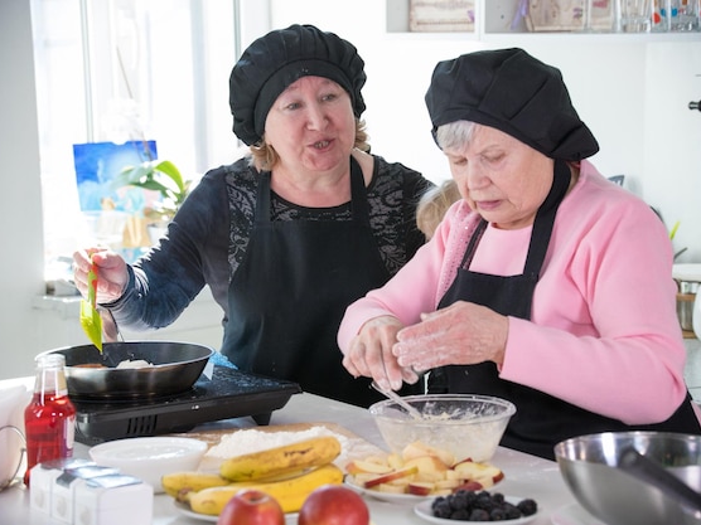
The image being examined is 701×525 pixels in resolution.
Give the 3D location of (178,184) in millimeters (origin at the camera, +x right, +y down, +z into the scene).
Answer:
(-717, -326, 4652)

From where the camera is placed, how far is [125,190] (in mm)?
4727

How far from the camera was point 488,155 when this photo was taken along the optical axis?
2.06 metres

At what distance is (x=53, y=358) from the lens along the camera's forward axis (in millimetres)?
1794

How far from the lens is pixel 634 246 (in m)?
1.94

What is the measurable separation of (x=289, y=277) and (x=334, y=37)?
23.4 inches

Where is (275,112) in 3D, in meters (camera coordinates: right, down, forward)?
(-0.18, -0.36, 2.70)

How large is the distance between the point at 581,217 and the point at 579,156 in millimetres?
118

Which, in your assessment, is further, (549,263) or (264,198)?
(264,198)

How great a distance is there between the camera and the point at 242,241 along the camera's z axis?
9.14 ft

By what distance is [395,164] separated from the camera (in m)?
2.90

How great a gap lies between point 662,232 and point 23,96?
9.17 feet

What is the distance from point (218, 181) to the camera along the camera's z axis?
283cm

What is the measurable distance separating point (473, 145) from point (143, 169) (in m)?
2.81

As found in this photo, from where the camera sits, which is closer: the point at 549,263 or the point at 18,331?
the point at 549,263

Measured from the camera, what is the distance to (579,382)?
1.86m

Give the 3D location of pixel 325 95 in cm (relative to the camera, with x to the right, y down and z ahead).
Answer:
(-6, -41, 270)

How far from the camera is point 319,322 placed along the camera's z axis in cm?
269

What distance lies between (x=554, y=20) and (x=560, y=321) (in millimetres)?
1631

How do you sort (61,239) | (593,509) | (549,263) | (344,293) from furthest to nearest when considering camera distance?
(61,239) → (344,293) → (549,263) → (593,509)

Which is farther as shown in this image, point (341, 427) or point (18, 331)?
point (18, 331)

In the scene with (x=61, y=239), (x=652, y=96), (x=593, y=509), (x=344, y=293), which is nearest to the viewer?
(x=593, y=509)

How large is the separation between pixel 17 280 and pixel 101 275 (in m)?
1.72
